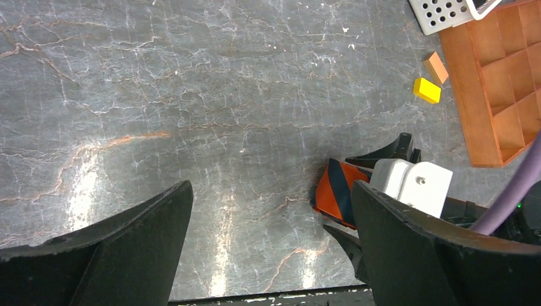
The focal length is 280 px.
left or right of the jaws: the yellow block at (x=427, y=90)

Right

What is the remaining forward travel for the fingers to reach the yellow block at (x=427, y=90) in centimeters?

27.2 centimetres

